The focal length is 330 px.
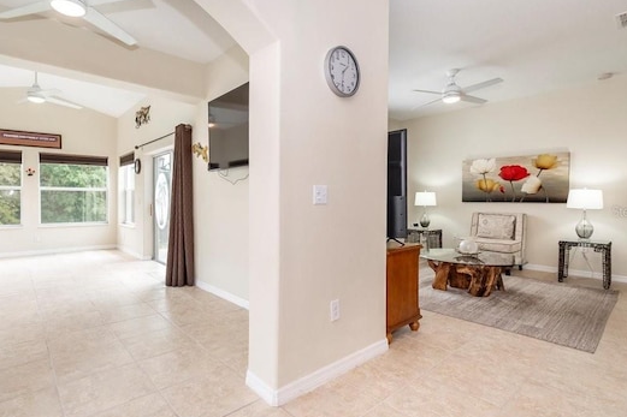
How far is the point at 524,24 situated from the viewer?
3.32m

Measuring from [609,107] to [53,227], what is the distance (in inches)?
375

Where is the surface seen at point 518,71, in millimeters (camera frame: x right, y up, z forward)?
(2570, 1736, 4481)

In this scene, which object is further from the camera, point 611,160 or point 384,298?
point 611,160

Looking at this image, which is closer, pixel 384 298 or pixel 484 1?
pixel 384 298

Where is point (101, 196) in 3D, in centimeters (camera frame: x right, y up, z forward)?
(-473, 27, 710)

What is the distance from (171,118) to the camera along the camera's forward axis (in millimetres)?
4904

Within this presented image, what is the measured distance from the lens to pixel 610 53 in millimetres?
3973

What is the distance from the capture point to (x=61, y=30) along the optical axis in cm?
293

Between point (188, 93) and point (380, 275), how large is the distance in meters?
3.04

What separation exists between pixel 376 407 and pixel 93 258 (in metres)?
6.13

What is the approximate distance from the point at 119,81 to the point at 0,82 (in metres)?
4.01

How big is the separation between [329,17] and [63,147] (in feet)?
22.5

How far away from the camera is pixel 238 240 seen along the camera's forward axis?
138 inches

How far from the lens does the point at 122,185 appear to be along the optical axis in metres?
7.03

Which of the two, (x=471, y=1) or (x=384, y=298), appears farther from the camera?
(x=471, y=1)

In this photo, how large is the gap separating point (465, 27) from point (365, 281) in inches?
106

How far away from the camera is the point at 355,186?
220 centimetres

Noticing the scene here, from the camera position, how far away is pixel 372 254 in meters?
2.34

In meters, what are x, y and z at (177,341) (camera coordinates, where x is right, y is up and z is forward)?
(-1.08, -1.06, 2.57)

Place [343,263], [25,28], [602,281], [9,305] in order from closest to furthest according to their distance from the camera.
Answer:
[343,263], [25,28], [9,305], [602,281]

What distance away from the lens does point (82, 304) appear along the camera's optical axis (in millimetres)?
3406

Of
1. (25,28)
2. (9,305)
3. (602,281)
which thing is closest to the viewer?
(25,28)
